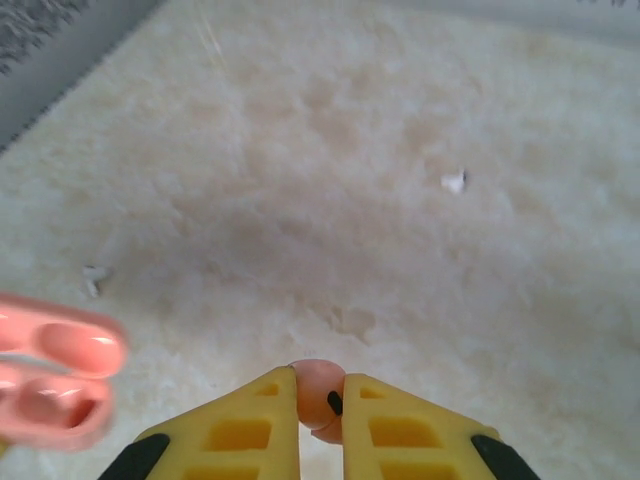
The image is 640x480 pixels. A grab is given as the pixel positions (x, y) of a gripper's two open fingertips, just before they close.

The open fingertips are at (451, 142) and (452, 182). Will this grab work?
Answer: No

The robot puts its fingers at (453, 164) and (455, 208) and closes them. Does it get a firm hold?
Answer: Yes

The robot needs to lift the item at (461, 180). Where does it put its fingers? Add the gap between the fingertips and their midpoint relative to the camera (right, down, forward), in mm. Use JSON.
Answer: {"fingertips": [[429, 200], [481, 168]], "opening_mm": 63, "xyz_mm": [132, -58, 382]}

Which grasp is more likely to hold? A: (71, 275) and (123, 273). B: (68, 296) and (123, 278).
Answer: A

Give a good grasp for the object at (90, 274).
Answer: [[82, 281], [111, 272]]

